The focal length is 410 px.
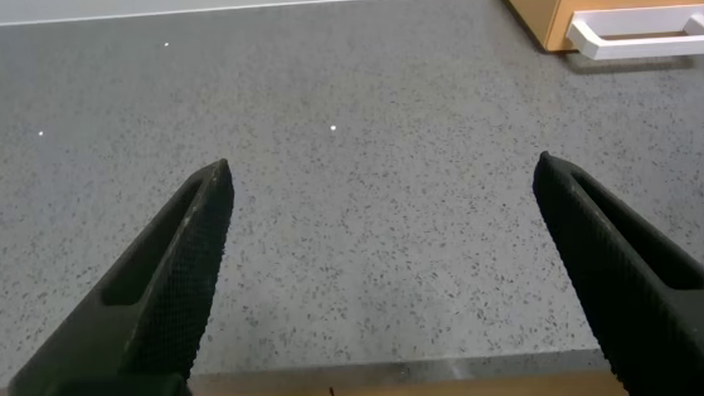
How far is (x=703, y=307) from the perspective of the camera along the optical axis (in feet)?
0.230

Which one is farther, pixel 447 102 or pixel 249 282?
pixel 447 102

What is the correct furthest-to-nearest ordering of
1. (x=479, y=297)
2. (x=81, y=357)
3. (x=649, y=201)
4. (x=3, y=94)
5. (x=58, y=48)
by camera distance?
(x=58, y=48)
(x=3, y=94)
(x=649, y=201)
(x=479, y=297)
(x=81, y=357)

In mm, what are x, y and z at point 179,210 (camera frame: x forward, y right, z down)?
(95, -40, 3)

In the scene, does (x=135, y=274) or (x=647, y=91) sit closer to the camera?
(x=135, y=274)

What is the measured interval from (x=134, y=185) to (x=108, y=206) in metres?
0.028

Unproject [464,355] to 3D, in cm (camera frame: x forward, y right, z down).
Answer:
(25.2, 6.9, 9.7)

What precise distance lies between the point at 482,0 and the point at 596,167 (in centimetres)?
35.9

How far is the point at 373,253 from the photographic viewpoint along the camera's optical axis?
0.305 meters

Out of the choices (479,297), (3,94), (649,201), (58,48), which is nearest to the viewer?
(479,297)

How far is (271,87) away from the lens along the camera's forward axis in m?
0.461

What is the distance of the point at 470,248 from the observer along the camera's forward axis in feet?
0.998

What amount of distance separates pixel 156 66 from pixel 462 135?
38.7cm

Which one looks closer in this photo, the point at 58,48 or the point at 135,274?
the point at 135,274

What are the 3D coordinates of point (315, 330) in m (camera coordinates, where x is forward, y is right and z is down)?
(0.266, -0.024, 0.086)

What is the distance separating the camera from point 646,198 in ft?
1.079

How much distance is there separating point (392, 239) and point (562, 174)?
0.212 metres

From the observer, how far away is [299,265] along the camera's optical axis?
0.300 meters

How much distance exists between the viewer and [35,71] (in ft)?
1.688

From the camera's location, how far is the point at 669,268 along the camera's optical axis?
0.080 metres

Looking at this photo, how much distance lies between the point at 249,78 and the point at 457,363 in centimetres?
37.9

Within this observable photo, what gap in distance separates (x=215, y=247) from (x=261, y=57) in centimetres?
45.5

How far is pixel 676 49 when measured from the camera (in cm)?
42.0
